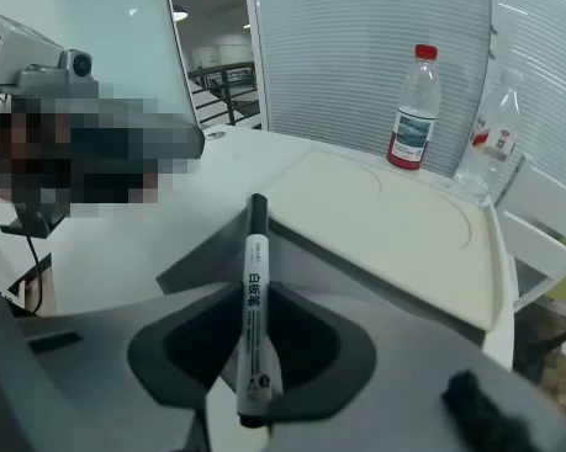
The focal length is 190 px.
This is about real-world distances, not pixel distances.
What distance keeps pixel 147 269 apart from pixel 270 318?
207 mm

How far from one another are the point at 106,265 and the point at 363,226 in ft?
1.142

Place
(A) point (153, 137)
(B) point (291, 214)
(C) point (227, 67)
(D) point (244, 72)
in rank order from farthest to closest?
1. (D) point (244, 72)
2. (C) point (227, 67)
3. (B) point (291, 214)
4. (A) point (153, 137)

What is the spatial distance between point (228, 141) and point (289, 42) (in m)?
0.763

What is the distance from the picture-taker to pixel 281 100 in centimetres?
96.3

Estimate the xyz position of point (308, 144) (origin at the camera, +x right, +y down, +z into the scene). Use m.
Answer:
(0.069, -0.200, 0.436)

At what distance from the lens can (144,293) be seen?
7.67 inches

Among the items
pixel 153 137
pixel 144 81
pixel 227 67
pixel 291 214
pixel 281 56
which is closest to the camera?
pixel 153 137

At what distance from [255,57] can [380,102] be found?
2.525 ft

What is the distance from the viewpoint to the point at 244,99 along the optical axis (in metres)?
2.565

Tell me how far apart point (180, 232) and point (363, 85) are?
0.965m

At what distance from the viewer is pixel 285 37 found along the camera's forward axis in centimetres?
67.7

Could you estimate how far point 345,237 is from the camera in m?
0.159

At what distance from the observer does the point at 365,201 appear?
18.6 cm

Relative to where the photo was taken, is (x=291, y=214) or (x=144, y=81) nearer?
(x=291, y=214)

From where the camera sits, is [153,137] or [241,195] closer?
[153,137]

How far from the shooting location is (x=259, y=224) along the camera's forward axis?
0.423 feet

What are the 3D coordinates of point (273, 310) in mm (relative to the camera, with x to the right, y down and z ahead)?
(-5, 50, 108)

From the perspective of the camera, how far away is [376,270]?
0.139m

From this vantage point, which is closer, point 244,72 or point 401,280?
point 401,280

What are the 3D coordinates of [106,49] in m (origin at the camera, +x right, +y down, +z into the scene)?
(-1.226, -1.212, 0.579)

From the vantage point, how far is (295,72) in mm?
802

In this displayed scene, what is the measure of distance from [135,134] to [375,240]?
0.600 feet
